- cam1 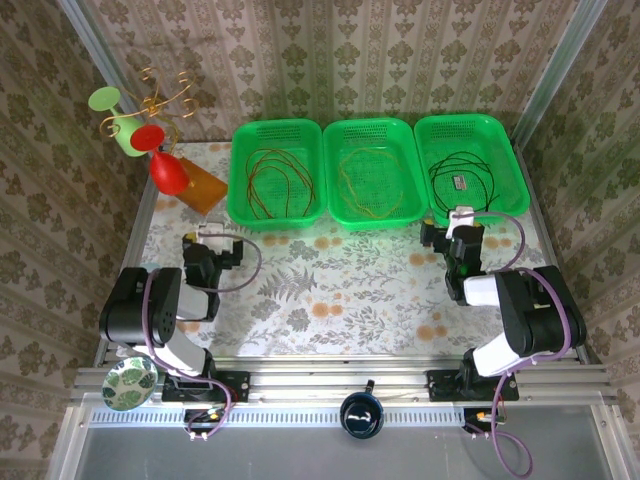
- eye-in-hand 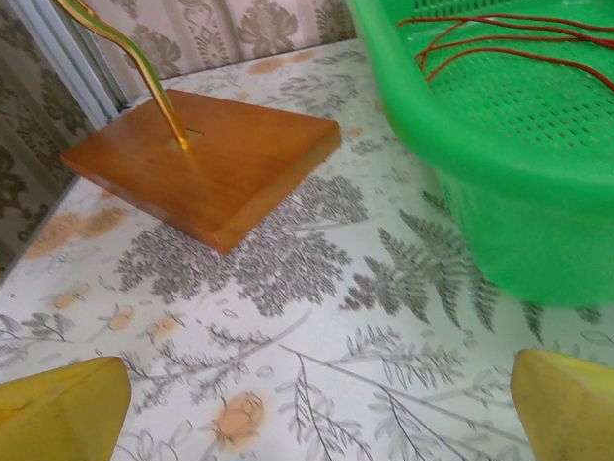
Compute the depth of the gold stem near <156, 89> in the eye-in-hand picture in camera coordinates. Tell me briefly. About 26.6 centimetres.
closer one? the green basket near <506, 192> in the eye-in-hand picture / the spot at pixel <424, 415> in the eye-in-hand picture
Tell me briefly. The green basket near <506, 192> in the eye-in-hand picture is nearer.
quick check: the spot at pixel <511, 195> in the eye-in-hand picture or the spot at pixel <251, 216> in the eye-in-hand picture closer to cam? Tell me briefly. The nearer one is the spot at pixel <511, 195> in the eye-in-hand picture.
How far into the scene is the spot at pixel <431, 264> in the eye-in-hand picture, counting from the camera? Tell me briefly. It's about 18.6 centimetres away.
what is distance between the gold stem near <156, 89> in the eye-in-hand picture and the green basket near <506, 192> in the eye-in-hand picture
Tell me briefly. Approximately 25.1 centimetres.
